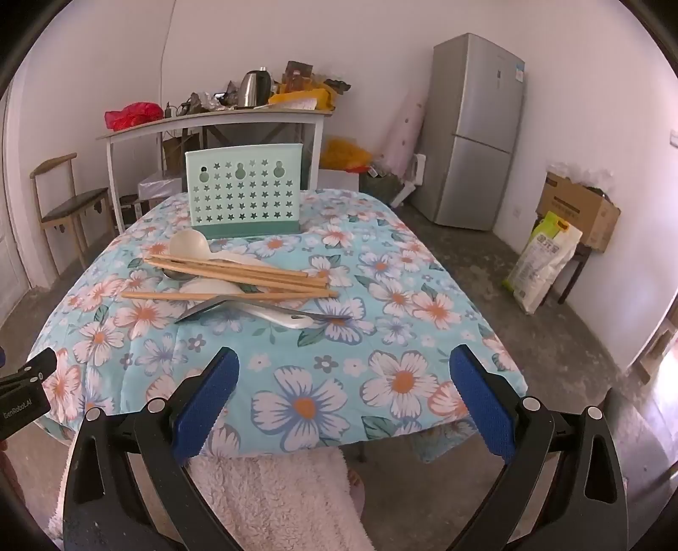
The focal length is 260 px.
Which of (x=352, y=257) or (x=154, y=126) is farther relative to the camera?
(x=154, y=126)

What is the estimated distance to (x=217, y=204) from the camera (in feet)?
1.237

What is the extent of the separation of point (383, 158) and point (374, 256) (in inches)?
77.67

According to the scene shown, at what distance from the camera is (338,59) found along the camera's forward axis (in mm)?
1584

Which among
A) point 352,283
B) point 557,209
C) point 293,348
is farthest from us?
point 557,209

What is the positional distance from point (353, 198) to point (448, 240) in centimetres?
138.8

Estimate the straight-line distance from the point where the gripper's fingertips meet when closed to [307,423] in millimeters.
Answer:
65

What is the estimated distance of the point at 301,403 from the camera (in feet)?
0.520

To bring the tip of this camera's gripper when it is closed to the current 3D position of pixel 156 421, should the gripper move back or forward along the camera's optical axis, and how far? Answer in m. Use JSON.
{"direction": "back", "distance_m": 0.076}

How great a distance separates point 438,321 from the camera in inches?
10.14

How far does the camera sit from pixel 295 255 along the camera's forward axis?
1.148 feet

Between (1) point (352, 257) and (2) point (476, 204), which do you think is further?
(2) point (476, 204)

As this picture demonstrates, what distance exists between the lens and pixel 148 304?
0.819 ft

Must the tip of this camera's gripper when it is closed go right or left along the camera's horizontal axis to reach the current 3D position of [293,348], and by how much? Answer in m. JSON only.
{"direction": "left", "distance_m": 0.043}

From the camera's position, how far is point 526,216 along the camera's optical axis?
1.641 m

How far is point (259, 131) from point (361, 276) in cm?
189.0

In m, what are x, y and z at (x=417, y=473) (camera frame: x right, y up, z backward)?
(0.190, -0.515, -0.531)

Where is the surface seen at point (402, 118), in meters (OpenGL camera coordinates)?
(0.486, 1.378, -1.889)

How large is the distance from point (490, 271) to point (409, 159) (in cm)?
120.5

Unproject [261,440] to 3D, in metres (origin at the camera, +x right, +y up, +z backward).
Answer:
(-0.053, -0.101, -0.135)

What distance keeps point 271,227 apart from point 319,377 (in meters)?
0.298

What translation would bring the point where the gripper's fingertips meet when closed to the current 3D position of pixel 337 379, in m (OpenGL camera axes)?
(-0.007, -0.036, -0.049)

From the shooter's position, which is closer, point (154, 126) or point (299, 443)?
point (299, 443)

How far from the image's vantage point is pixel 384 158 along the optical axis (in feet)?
6.688

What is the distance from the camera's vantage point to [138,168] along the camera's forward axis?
1536mm

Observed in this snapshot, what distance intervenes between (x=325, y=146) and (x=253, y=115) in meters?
1.234

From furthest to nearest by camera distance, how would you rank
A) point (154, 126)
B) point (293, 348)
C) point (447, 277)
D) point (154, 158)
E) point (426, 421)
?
point (154, 158) → point (154, 126) → point (447, 277) → point (293, 348) → point (426, 421)
